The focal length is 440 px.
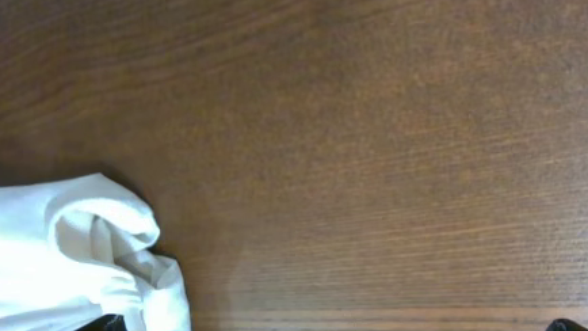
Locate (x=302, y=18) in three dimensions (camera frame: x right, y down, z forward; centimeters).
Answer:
(0.4, -6.5, 19.6)

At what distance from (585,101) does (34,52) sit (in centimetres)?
28.4

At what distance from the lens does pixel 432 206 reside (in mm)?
191

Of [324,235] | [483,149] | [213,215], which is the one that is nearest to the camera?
[483,149]

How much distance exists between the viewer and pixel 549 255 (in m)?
0.175

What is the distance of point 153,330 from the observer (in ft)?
0.848

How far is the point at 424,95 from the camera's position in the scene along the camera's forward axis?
0.597ft

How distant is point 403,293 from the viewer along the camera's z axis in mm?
207

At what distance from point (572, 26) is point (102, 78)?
0.749 ft

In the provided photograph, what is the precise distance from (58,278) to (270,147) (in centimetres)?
15.2

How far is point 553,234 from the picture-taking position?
173 mm

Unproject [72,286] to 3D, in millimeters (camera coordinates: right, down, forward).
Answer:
(-128, 71, 265)

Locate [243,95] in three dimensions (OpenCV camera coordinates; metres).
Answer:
(-0.024, -0.034, 0.218)

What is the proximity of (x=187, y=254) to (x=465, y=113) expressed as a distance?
0.170 m

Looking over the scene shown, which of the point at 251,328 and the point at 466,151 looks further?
the point at 251,328

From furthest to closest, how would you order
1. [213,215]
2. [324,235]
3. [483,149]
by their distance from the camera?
[213,215], [324,235], [483,149]

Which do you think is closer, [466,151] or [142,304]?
[466,151]

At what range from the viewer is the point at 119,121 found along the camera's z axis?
0.833ft

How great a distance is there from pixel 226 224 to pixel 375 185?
3.42 inches

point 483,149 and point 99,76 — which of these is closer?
point 483,149

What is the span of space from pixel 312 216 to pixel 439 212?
6.2 cm

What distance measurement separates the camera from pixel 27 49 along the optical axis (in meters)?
0.269

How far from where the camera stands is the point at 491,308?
0.191 m
